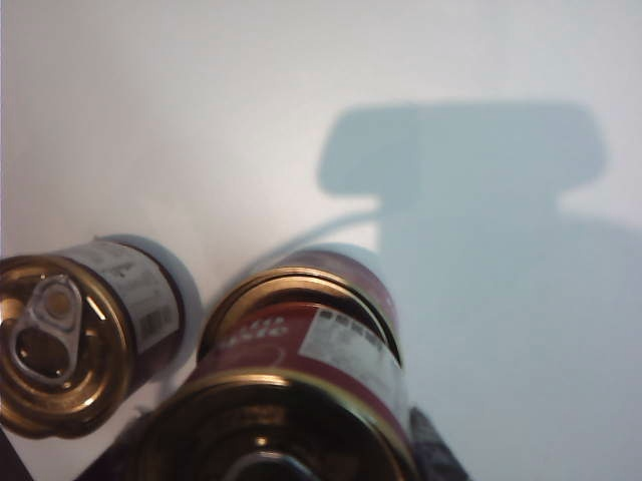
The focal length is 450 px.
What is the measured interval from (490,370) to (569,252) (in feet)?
0.146

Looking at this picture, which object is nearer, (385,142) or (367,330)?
(367,330)

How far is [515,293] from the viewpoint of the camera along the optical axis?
14.4 cm

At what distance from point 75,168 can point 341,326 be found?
0.379 feet

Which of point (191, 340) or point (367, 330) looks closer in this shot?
point (367, 330)

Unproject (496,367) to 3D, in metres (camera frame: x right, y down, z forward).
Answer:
(0.054, 0.041, 0.147)

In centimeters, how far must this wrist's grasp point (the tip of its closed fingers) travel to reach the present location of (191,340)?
7.6

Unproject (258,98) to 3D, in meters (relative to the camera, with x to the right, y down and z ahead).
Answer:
(-0.022, -0.046, 0.149)

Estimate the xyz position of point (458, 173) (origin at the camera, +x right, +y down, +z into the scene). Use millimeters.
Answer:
(41, -20, 142)

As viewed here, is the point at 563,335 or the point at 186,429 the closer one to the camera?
the point at 186,429

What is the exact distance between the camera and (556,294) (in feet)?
0.465

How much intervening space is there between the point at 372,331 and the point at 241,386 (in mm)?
52

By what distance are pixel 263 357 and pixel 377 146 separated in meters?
0.083

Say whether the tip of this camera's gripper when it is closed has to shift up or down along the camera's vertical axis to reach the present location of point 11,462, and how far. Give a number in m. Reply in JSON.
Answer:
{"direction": "down", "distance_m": 0.052}

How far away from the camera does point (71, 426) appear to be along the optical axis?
0.423 ft

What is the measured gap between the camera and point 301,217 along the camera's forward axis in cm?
15.1

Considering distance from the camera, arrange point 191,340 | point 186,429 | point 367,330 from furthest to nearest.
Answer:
point 191,340, point 367,330, point 186,429

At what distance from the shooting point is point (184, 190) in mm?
156

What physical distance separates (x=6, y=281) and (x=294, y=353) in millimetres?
93

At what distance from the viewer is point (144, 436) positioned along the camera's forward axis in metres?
0.081

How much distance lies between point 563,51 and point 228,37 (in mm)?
102

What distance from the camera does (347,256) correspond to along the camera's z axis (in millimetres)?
150

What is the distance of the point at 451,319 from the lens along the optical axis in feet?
0.484

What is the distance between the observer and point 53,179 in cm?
16.3

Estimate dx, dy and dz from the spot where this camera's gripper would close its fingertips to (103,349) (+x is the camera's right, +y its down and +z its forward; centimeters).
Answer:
(-5.2, -0.7, 3.0)

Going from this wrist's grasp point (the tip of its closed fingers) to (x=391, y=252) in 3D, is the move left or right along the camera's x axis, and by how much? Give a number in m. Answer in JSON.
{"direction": "right", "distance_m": 0.030}

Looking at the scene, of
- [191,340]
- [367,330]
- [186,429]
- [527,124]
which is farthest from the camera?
[191,340]
